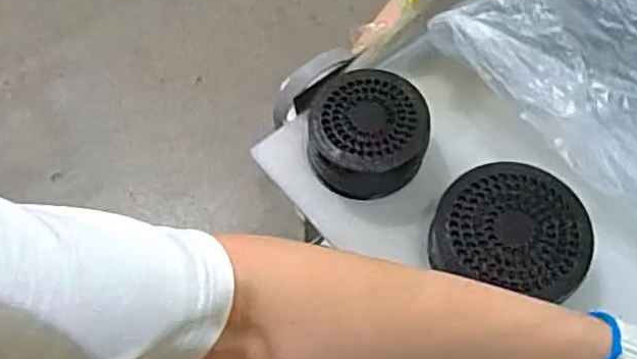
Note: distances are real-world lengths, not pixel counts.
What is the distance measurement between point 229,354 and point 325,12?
0.957 m

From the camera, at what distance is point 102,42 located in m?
1.199

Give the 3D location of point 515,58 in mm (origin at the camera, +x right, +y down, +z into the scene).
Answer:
(159, -98, 535)

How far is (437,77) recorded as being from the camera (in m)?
0.632

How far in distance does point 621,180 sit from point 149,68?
0.863 meters

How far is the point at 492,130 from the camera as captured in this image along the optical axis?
61.4 centimetres

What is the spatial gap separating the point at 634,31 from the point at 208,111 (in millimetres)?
727

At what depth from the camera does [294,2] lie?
4.043 ft

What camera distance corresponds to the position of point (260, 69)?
114.4 cm

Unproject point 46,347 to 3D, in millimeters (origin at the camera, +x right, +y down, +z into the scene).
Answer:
(-103, 64, 257)

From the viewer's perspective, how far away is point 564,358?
0.375m

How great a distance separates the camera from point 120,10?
4.106 feet

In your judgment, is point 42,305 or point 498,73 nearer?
point 42,305

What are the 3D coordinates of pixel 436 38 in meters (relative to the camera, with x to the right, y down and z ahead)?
(0.105, -0.125, 0.590)

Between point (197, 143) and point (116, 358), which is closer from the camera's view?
point (116, 358)

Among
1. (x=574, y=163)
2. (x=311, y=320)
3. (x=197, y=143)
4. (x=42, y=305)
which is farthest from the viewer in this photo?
(x=197, y=143)

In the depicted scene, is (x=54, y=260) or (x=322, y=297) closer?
(x=54, y=260)

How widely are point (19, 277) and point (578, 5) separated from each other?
483mm

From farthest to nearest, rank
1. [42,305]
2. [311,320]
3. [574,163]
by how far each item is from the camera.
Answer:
[574,163] > [311,320] > [42,305]

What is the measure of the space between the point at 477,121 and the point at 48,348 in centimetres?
45.8

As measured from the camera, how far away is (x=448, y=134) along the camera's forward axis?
62.1 cm

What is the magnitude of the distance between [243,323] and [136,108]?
0.871m

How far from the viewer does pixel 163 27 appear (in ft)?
3.997
